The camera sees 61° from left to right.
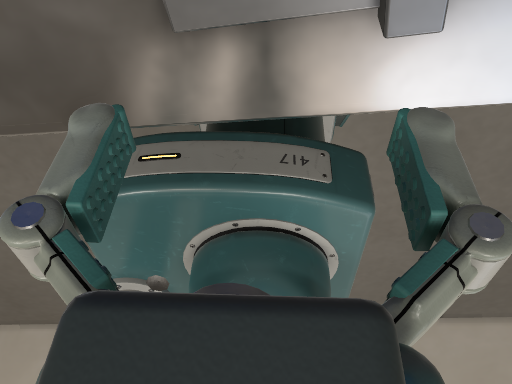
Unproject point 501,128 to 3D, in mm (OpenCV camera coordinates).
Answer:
(784, -203, 1399)

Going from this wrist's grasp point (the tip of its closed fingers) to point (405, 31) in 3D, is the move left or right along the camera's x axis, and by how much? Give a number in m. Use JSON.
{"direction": "right", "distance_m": 0.070}

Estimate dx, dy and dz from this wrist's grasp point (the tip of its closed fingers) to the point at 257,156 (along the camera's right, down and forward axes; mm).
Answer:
(0, -15, 287)

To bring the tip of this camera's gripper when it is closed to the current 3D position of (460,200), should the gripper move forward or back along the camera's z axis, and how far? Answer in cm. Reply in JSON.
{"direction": "back", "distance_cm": 2.8}

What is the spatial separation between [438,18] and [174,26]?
12.9 cm

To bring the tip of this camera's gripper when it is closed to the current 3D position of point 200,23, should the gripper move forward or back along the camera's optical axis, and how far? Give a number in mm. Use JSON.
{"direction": "forward", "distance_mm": 106}

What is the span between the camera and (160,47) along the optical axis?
250 mm

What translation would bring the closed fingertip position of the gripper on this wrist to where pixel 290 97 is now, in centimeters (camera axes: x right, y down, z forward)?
(2.0, -4.1, 15.5)

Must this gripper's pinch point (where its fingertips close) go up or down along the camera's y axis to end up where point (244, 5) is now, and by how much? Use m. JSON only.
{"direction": "up", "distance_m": 0.074}

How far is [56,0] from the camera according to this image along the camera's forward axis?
0.231 metres

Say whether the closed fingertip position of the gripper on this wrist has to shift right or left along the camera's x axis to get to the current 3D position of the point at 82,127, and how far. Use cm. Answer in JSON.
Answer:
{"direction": "left", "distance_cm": 4.3}

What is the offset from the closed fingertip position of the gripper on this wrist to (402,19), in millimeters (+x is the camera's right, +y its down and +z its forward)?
(67, -62, 84)

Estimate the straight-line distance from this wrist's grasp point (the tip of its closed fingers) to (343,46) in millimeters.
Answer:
150

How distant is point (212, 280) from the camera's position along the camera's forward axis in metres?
0.396

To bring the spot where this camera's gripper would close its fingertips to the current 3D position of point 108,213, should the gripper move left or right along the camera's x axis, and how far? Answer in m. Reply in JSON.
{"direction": "left", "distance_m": 0.037}

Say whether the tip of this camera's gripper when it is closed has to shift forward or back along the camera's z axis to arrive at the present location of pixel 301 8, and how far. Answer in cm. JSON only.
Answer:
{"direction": "forward", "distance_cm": 9.8}

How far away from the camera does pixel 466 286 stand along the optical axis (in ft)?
0.277

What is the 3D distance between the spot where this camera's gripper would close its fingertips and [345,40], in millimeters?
149
